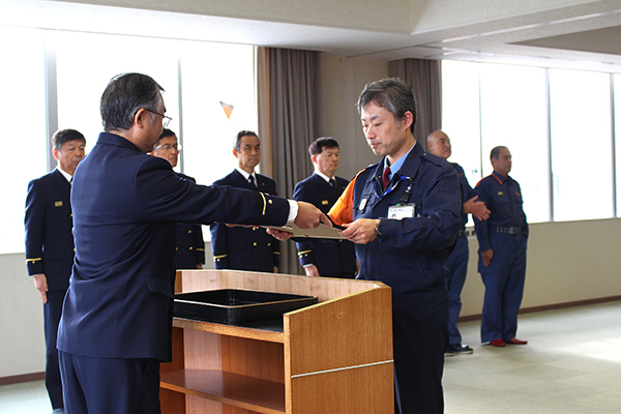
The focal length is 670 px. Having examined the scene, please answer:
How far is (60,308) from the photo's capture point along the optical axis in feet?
14.9

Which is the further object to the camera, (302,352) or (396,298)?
(396,298)

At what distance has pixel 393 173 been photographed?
2.79 meters

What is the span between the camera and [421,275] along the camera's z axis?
262cm

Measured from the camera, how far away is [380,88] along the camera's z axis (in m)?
2.72

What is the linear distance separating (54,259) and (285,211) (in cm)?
273

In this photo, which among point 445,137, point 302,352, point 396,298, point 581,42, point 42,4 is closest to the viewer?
point 302,352

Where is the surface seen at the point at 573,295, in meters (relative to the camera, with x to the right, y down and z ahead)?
(3.40, 1.14, 8.62)

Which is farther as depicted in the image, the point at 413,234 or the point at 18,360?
the point at 18,360

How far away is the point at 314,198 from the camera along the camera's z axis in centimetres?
543

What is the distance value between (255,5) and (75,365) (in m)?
3.81

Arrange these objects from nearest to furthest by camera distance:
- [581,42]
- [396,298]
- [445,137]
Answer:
1. [396,298]
2. [445,137]
3. [581,42]

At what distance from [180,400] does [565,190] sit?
282 inches

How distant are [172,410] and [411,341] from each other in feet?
4.38

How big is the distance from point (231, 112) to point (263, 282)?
3845 millimetres

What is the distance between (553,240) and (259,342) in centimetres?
635

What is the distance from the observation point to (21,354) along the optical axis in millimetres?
5523

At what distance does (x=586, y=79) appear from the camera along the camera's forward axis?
9.20 m

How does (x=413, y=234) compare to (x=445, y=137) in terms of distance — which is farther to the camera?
(x=445, y=137)

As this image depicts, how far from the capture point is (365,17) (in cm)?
587

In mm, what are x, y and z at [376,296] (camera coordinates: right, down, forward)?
(237, 323, 2412)

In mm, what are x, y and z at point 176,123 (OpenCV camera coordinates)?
(-1262, -785, 6289)

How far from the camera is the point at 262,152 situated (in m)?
6.53
